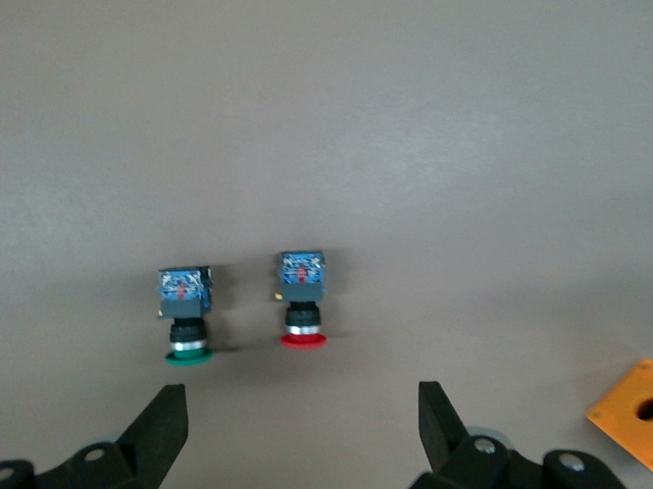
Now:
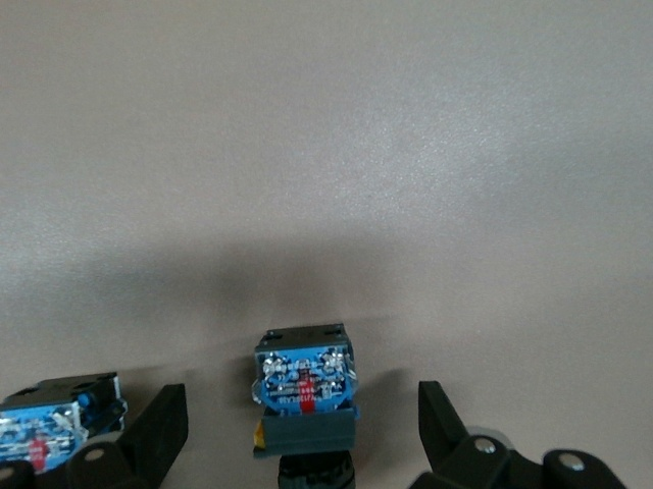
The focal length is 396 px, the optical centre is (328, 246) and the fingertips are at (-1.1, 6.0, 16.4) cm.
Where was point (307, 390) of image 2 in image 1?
[302, 272]
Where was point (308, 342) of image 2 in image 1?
[304, 252]
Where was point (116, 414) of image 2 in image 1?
[210, 283]
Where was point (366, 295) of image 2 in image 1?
[334, 236]
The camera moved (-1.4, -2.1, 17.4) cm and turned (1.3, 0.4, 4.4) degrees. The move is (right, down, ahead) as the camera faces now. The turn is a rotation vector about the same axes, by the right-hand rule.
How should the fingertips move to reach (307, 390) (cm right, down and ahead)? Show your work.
Match in image 1: (302, 272)
Lens distortion: small
Without the rotation = (302, 272) rotated by (-1.3, -0.4, -4.4) degrees = (302, 283)
Shift in y = 283 - 390 = -107 px
Pixels from centre = 283 - 246 = 37 px
Depth = (focal length * move down - pixels from centre * move ahead) / shift = (396 * (-2.1) - 37 * 17.4) / (-107) = (-831.6 - 643.8) / (-107) = -1475.4 / (-107) = 13.8 cm
Right of the camera = (x - centre x) * depth / focal length = (307 - 328) * 13.8 / 396 = -0.7 cm
Down from the camera = (y - centre y) * depth / focal length = (390 - 246) * 13.8 / 396 = 5.0 cm
From the fingertips = (right, down, depth) - fingertips = (-0.7, 5.0, 13.8) - (-1.1, 6.0, 16.4) = (0.4, -1.0, -2.6) cm
Would closing now pinch that exact spot? maybe
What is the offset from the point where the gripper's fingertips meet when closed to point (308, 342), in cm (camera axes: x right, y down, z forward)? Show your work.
Match in image 1: (304, 252)
Lens distortion: small
Without the rotation = (304, 252) rotated by (-1.3, -0.4, -4.4) degrees = (302, 263)
Shift in y = 263 - 342 = -79 px
Pixels from centre = 263 - 246 = 17 px
Depth = (focal length * move down - pixels from centre * move ahead) / shift = (396 * (-2.1) - 17 * 17.4) / (-79) = (-831.6 - 295.8) / (-79) = -1127.4 / (-79) = 14.3 cm
Right of the camera = (x - centre x) * depth / focal length = (308 - 328) * 14.3 / 396 = -0.7 cm
Down from the camera = (y - centre y) * depth / focal length = (342 - 246) * 14.3 / 396 = 3.5 cm
From the fingertips = (right, down, depth) - fingertips = (-0.7, 3.5, 14.3) - (-1.1, 6.0, 16.4) = (0.4, -2.5, -2.1) cm
Would closing now pinch that exact spot? no
